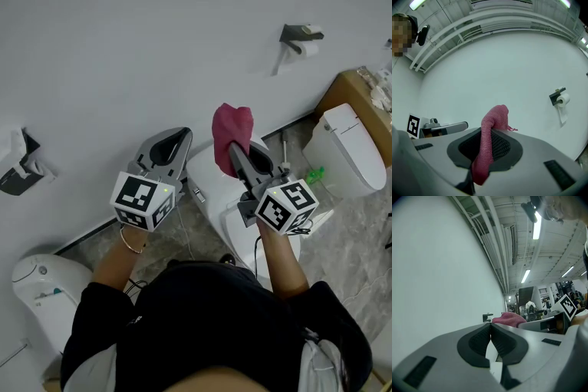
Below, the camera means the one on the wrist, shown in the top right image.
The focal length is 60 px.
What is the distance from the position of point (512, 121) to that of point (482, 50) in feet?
3.20

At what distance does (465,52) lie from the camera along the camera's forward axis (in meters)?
0.80

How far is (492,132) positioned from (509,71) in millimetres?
588

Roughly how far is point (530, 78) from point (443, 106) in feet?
3.21

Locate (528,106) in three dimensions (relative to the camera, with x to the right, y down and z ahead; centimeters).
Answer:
(30.7, 6.6, 41.8)

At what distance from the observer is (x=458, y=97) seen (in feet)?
1.84

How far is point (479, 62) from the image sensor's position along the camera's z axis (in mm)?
650

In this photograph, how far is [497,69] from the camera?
0.57 metres

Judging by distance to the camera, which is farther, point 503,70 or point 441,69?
point 441,69

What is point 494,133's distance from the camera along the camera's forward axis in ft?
0.27

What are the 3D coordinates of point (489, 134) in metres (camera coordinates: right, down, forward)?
(-0.001, 0.063, 0.089)

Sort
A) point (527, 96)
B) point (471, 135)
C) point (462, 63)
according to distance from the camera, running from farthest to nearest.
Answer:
1. point (462, 63)
2. point (527, 96)
3. point (471, 135)

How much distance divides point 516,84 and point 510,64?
0.24m

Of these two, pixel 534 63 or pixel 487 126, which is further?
pixel 534 63

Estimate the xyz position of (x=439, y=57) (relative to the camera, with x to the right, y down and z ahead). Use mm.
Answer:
(-1108, -914, 889)

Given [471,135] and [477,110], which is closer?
[471,135]

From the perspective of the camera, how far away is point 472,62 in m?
0.68

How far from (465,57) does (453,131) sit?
97.2cm

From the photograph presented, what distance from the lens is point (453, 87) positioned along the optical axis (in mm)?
615

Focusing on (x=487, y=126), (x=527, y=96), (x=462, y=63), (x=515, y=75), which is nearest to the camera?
(x=487, y=126)

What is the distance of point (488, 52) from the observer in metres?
0.68

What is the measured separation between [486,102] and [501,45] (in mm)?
847

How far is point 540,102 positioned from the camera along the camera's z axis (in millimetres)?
405
